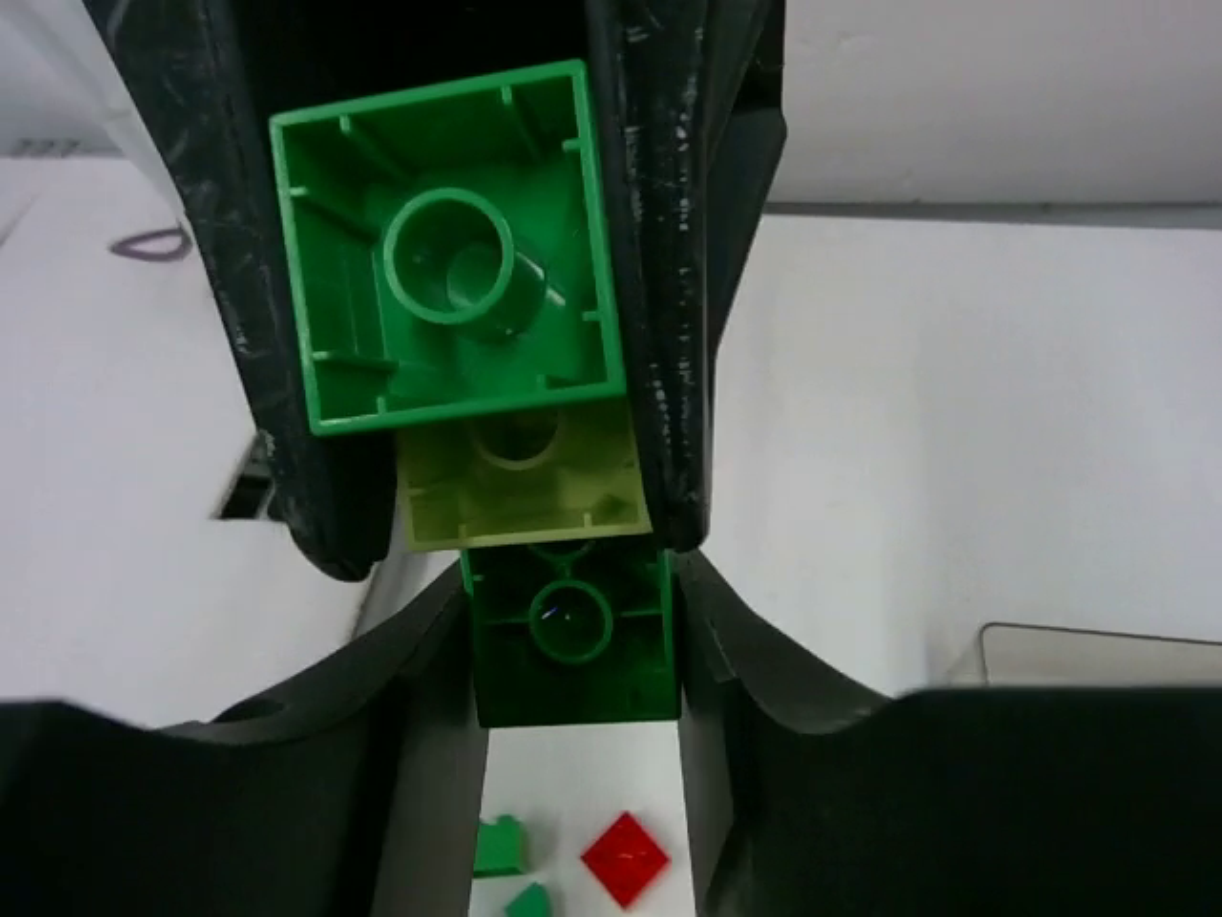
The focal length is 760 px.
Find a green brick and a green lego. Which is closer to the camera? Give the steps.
Green brick: pixel (443, 205), depth ≈ 7.9 cm
Green lego: pixel (503, 839), depth ≈ 35.4 cm
Compare the depths: 7.9 < 35.4
Closer: green brick
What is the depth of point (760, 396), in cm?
52.7
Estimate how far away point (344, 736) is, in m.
0.064
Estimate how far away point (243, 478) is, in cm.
53.1
